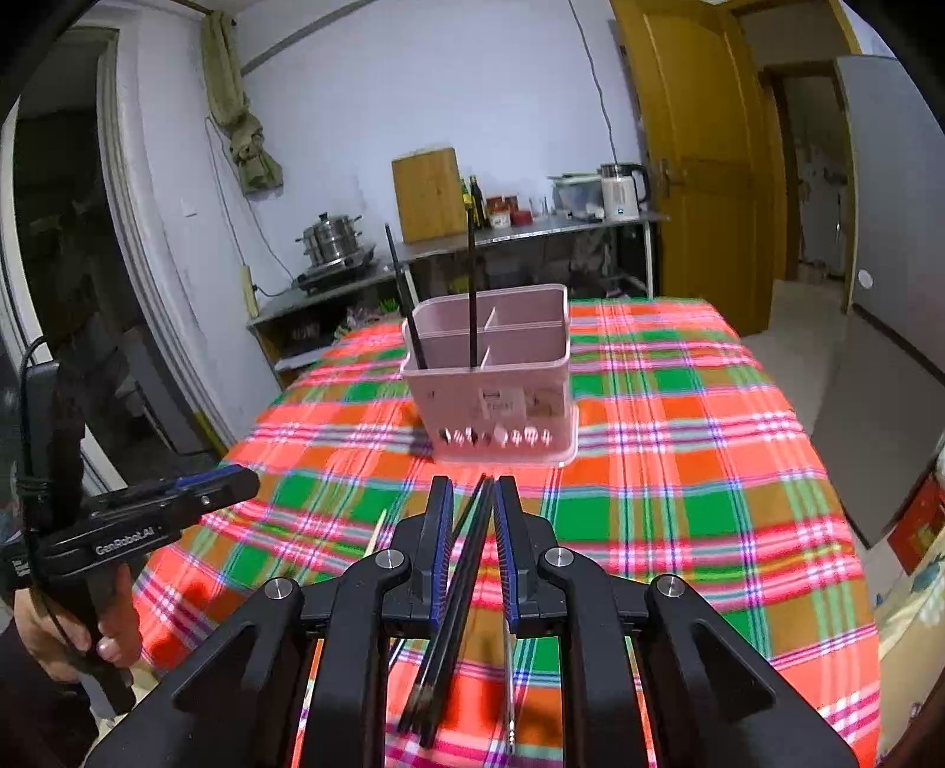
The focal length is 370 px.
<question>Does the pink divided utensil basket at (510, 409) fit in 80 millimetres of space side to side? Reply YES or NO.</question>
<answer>NO</answer>
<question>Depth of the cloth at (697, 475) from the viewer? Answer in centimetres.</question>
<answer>It's 27.0 centimetres away.</answer>
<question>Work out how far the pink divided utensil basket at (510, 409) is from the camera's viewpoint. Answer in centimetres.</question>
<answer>Around 31.0 centimetres.</answer>
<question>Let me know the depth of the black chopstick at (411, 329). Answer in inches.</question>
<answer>13.3 inches from the camera.</answer>
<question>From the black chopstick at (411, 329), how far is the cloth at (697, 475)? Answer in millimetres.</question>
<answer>Estimated: 295 millimetres.</answer>
